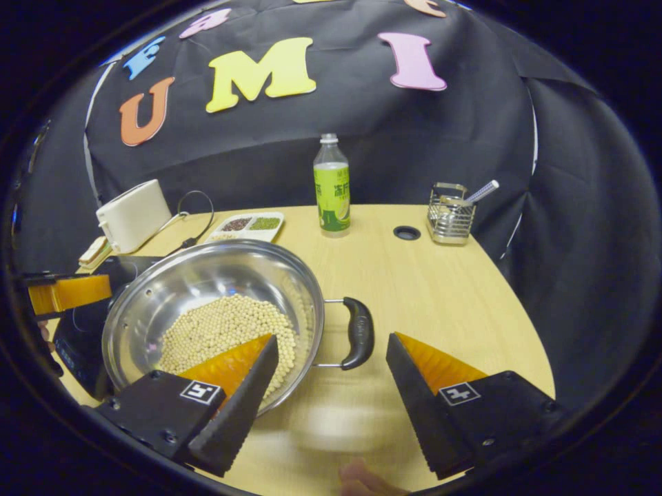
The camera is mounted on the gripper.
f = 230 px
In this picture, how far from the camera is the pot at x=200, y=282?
Maybe 28.0 centimeters.

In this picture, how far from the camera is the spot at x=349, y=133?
Maybe 55.2 centimeters.

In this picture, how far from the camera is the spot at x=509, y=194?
Maybe 60.9 centimeters.

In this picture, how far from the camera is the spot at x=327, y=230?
Maybe 42.5 centimeters.

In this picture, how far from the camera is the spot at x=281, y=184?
Maybe 65.2 centimeters.

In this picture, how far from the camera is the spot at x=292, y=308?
Maybe 24.3 centimeters.

